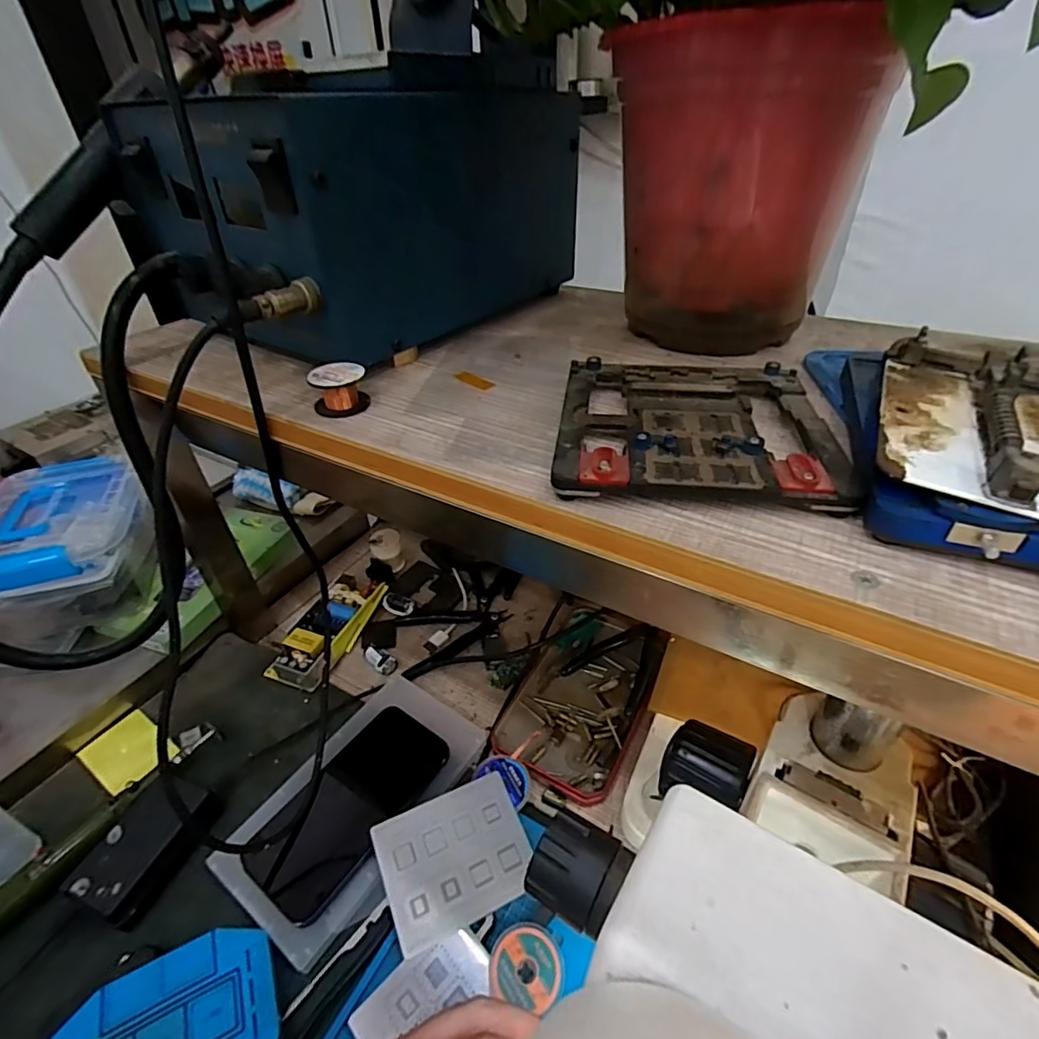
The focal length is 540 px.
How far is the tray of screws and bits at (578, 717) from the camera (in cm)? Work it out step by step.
Opposite edges: (624, 618), (540, 783)
True size ≈ 16.8 cm
Size in pixels = √((624 − 540)² + (783 − 618)²) = 185 px
Distance = focal length × true size / size in pixels = 540 × 16.8 / 185 = 49.0 cm
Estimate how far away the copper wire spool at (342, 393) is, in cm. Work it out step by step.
Opposite edges: (306, 376), (364, 376)
True size ≈ 3.2 cm
Size in pixels = 364 − 306 = 58 px
Distance = focal length × true size / size in pixels = 540 × 3.2 / 58 = 29.8 cm
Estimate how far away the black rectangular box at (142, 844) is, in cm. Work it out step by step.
Opposite edges: (195, 784), (91, 911)
True size ≈ 11.7 cm
Size in pixels = √((195 − 91)² + (911 − 784)²) = 164 px
Distance = focal length × true size / size in pixels = 540 × 11.7 / 164 = 38.5 cm
